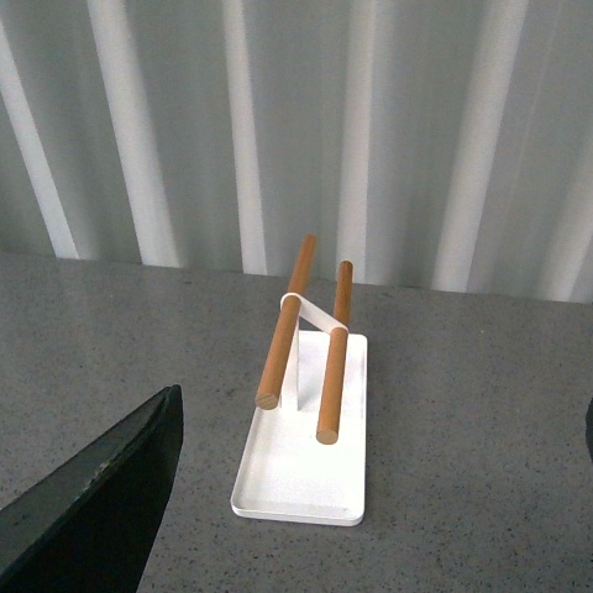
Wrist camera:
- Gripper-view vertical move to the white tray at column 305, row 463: Down
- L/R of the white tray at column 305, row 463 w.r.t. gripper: Left
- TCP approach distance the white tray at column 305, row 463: 0.228m
